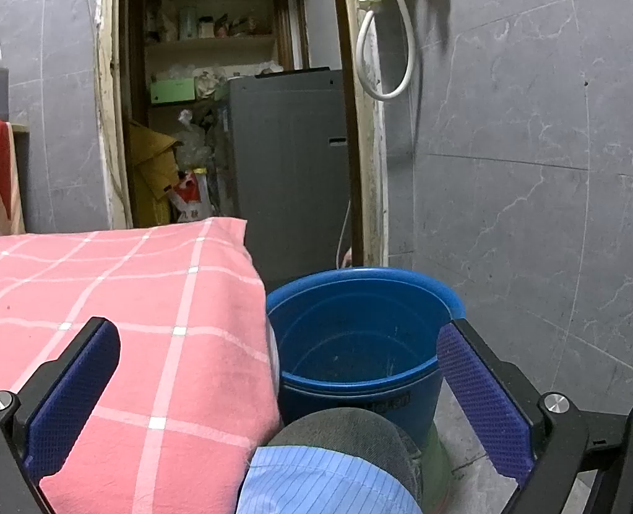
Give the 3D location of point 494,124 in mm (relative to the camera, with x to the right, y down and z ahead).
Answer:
(386, -267, 709)

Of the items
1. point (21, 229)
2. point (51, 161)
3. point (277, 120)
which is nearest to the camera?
point (21, 229)

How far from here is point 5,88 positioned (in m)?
0.58

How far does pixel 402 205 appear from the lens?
1.10m

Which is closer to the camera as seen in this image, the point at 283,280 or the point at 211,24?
the point at 283,280

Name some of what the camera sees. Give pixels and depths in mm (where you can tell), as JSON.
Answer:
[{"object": "grey appliance", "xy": [290, 162], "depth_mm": 1339}, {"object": "grey tiled wall", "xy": [618, 107]}, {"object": "blue bucket", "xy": [358, 342], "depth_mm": 604}, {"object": "doorway", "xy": [216, 45], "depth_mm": 1917}, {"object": "white hose", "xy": [409, 34], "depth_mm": 829}]

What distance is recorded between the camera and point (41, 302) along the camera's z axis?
0.30 m

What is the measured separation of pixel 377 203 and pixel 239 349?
85.8 centimetres

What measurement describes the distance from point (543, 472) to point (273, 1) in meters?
2.42

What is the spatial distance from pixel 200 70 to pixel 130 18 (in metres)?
0.55

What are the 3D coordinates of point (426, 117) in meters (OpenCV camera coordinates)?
(0.304, -0.366, 0.951)

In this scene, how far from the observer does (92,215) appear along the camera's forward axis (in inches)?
33.55

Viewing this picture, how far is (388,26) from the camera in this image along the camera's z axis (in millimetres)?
911

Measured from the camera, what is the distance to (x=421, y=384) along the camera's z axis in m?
0.36

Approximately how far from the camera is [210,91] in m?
1.87

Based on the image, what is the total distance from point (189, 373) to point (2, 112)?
0.80 m

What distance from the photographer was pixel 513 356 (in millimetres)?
755

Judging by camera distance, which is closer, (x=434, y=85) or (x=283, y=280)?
(x=434, y=85)
